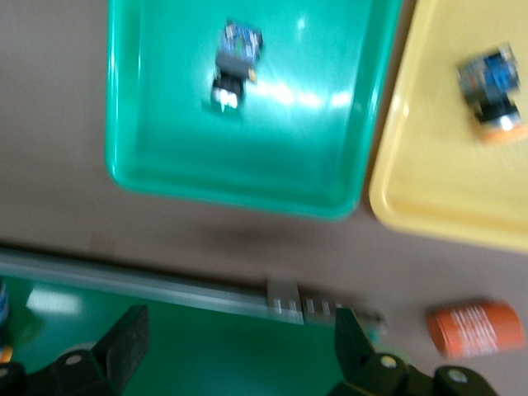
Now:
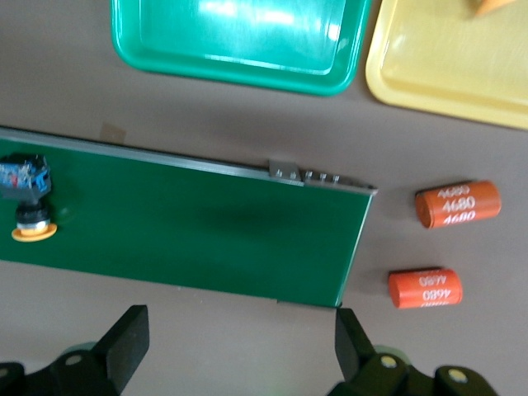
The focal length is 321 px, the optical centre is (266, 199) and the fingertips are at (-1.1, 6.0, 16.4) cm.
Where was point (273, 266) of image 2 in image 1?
out of view
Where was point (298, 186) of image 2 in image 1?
[298, 325]
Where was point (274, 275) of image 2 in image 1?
out of view
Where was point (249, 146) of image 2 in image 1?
[246, 263]
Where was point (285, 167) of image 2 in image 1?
[284, 290]
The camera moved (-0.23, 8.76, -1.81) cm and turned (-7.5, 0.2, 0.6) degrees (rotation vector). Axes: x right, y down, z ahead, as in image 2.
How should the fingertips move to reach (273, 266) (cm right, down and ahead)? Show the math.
Match in image 1: out of view, so can't triangulate
Depth by eye: about 36.5 cm
Right of the camera = (x - centre x) * depth / focal length = (273 - 266) * 36.5 / 321 = 0.8 cm
Down from the camera = (y - centre y) * depth / focal length = (266 - 199) * 36.5 / 321 = 7.6 cm
From the fingertips = (right, down, depth) - fingertips = (0.8, 7.6, 36.5) - (-1.1, 6.0, 16.4) = (1.9, 1.6, 20.1) cm
Would closing now pinch that exact spot? no
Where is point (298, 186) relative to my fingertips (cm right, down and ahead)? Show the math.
Match in image 1: (298, 325)
Lens distortion: small
With the camera's turn undone = (298, 325) rotated by (7.5, -0.2, -0.6) degrees = (297, 278)
Disparity in y = 278 - 186 = 92 px
Pixels from centre = 278 - 199 = 79 px
Depth = (focal length * move down - pixels from centre * move ahead) / disparity = (321 * 8.76 - 79 * (-1.81)) / 92 = (2811.96 - (-142.99)) / 92 = 2954.95 / 92 = 32.1 cm
Right of the camera = (x - centre x) * depth / focal length = (298 - 266) * 32.1 / 321 = 3.2 cm
Down from the camera = (y - centre y) * depth / focal length = (186 - 199) * 32.1 / 321 = -1.3 cm
From the fingertips = (right, down, depth) - fingertips = (3.2, -1.3, 32.1) - (-1.1, 6.0, 16.4) = (4.3, -7.3, 15.7) cm
Would closing now pinch that exact spot? no
